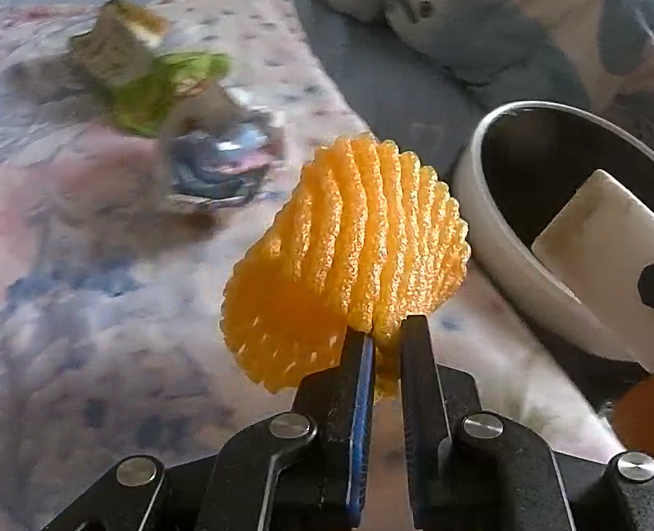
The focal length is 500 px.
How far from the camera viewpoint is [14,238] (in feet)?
0.695

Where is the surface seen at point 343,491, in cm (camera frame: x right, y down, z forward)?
(0.2, 3.4, 6.9)

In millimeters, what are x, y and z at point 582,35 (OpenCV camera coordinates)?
(250, -224, 408)

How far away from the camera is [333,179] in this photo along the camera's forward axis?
137mm

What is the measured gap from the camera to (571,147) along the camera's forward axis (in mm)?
349

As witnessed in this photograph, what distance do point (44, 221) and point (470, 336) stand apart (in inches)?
8.40

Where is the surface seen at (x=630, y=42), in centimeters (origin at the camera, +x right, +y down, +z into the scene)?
(30.0, -21.6, 39.2)

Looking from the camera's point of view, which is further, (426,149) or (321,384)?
(426,149)

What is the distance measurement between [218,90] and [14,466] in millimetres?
189

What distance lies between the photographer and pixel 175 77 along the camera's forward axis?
268mm

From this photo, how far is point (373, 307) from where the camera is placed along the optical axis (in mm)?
120

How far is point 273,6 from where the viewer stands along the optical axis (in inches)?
15.70

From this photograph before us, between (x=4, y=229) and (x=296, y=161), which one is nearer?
(x=4, y=229)

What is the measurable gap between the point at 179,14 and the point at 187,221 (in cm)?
22.4

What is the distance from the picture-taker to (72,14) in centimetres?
45.3

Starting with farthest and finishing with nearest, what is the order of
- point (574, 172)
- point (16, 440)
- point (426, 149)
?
point (426, 149), point (574, 172), point (16, 440)

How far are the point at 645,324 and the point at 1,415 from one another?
0.255m

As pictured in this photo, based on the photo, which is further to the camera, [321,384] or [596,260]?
[596,260]

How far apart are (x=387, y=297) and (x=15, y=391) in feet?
0.512

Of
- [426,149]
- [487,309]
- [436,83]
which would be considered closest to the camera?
[487,309]

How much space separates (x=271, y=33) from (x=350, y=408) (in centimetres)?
35.1

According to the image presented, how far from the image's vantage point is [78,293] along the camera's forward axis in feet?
0.665

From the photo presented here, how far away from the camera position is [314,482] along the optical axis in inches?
2.85
